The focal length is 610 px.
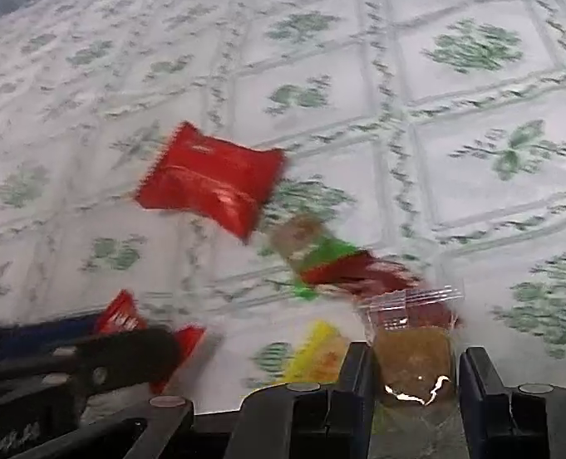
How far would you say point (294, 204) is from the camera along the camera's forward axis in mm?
293

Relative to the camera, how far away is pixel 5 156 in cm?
44.5

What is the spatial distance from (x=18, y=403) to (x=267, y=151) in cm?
18.7

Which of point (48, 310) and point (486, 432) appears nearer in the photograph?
point (486, 432)

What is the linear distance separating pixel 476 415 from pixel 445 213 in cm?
16.3

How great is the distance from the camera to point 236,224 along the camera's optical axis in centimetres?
28.3

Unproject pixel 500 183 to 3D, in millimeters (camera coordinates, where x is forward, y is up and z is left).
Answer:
(253, 20, -92)

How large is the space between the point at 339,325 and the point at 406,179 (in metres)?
0.080

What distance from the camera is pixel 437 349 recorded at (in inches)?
5.52

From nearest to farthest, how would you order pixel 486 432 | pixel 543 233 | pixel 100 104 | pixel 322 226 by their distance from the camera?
pixel 486 432 → pixel 543 233 → pixel 322 226 → pixel 100 104

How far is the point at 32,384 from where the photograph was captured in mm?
151

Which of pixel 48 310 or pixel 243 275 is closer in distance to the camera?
pixel 243 275

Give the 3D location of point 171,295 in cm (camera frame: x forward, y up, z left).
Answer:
(28.0, -3.0, 5.1)

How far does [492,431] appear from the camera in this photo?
0.295 feet

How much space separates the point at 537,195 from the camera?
24.0cm

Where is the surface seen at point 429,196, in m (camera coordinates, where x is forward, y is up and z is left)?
(0.263, 0.014, -0.063)

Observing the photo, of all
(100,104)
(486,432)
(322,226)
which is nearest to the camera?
(486,432)

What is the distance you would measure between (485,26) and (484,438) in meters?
0.297

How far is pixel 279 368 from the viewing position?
23.1 centimetres

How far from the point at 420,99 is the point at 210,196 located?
11.9 cm

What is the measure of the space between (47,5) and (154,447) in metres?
0.780

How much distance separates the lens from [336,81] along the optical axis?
34.8cm
